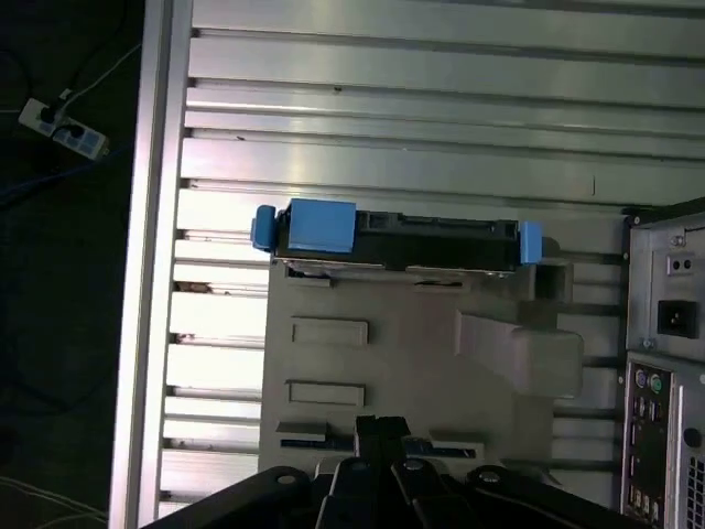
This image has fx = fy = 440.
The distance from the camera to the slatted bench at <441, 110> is 13.4 in.
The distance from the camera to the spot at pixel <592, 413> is 13.0 in.
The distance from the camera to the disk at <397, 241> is 7.1 in.
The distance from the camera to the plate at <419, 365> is 12.7 in.
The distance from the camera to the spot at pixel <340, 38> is 13.5 in.
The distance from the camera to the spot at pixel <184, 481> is 13.0 in.
